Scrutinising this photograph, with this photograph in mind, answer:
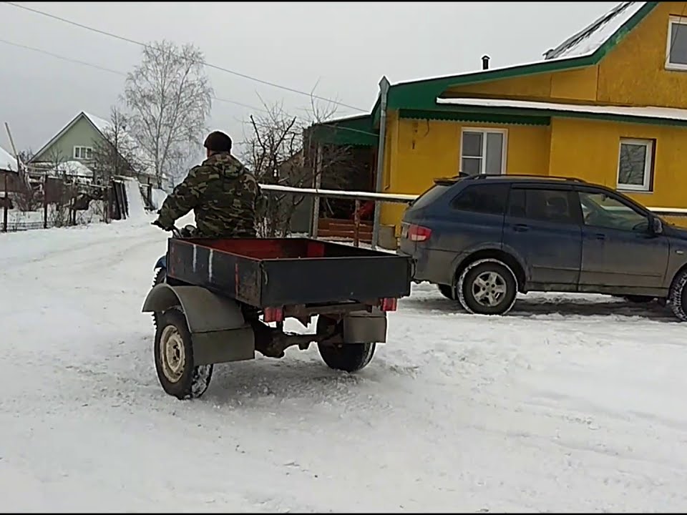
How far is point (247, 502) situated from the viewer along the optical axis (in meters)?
3.66

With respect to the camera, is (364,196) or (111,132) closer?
(364,196)

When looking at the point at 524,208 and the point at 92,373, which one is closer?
the point at 92,373

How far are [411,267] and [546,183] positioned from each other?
406 cm

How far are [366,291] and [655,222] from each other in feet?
16.3

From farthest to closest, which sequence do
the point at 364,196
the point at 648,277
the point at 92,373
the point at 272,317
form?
the point at 364,196
the point at 648,277
the point at 92,373
the point at 272,317

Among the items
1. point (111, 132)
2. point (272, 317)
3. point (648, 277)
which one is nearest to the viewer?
point (272, 317)

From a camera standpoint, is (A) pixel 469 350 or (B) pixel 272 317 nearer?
(B) pixel 272 317

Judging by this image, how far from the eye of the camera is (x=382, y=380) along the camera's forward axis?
5934 millimetres

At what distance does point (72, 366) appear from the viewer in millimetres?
6171

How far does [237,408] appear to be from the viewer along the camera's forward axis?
522cm

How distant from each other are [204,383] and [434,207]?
4318 mm

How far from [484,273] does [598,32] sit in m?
9.86

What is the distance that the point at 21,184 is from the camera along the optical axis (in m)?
20.1

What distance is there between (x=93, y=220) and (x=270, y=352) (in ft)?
68.7

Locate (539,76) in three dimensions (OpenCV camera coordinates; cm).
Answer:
(396, -365, 1498)

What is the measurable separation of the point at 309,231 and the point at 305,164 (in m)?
1.73

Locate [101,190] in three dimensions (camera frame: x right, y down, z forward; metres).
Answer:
(-8.73, -2.42, 27.40)

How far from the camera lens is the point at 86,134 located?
50.9 m

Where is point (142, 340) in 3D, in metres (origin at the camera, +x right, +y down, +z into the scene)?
(-1.91, 0.78, 7.16)

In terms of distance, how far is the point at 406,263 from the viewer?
18.0 ft

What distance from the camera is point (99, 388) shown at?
5609 mm

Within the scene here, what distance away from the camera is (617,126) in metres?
15.2
